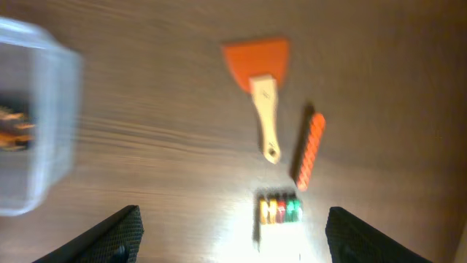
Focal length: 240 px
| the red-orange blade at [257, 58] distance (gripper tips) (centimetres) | 30 |
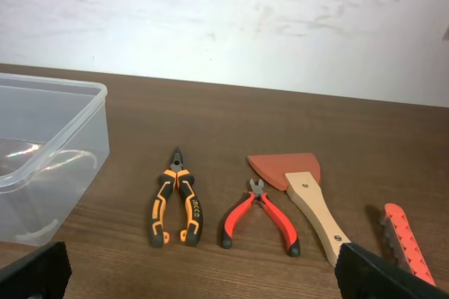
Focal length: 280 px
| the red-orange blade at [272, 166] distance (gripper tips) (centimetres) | 29 |
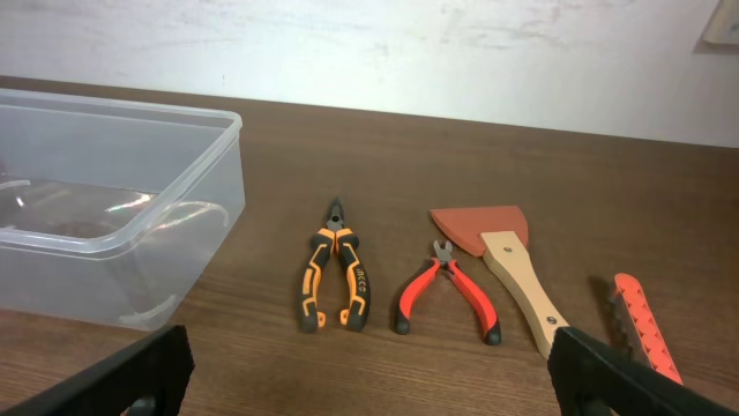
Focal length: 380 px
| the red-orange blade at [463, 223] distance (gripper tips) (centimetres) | 29 |
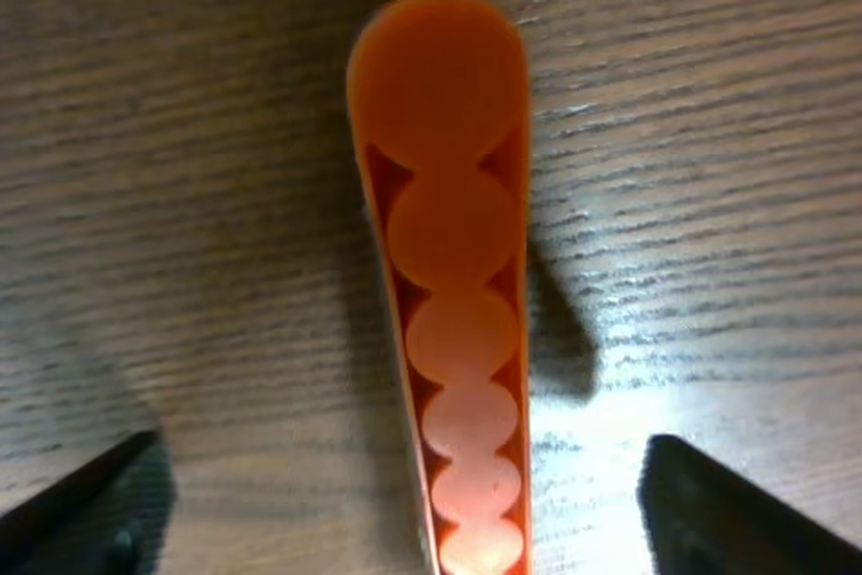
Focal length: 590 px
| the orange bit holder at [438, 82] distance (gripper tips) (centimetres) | 6 |
